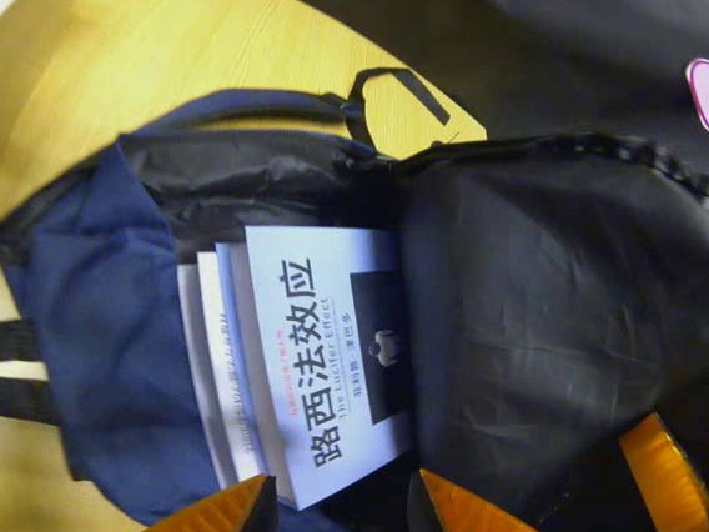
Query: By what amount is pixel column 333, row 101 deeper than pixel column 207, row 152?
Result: 5.1 in
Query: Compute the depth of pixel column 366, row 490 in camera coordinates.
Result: 9.9 in
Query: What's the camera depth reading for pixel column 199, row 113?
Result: 9.8 in
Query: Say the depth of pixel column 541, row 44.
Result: 14.1 in
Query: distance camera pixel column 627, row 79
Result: 14.2 in
